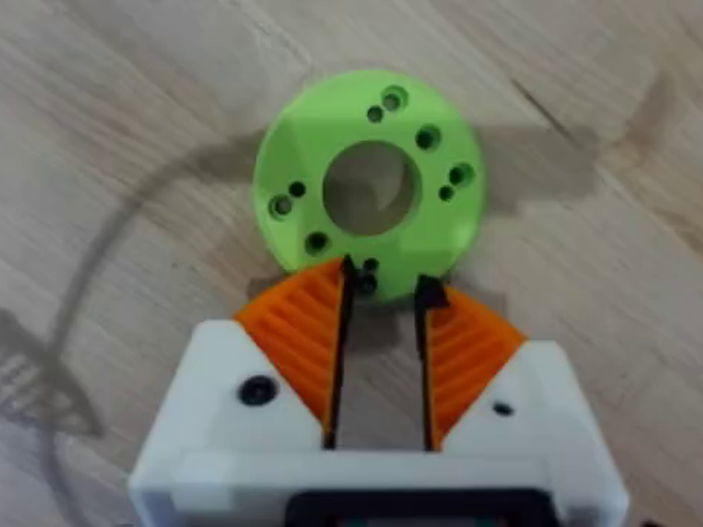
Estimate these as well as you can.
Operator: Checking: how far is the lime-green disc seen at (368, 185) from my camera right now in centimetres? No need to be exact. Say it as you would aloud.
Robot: Twenty-two centimetres
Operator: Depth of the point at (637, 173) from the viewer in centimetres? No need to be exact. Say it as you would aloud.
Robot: Twenty-three centimetres
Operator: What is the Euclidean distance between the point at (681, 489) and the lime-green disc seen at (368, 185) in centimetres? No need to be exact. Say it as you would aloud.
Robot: Twenty-one centimetres
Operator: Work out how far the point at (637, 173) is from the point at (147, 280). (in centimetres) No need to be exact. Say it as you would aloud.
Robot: Twenty-one centimetres
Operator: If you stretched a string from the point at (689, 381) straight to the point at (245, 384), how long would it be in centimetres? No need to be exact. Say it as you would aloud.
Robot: Twenty-one centimetres
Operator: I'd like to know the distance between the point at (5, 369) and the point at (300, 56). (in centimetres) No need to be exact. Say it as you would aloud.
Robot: Seventeen centimetres
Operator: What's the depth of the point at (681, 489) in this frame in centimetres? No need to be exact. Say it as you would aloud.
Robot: Twenty-five centimetres
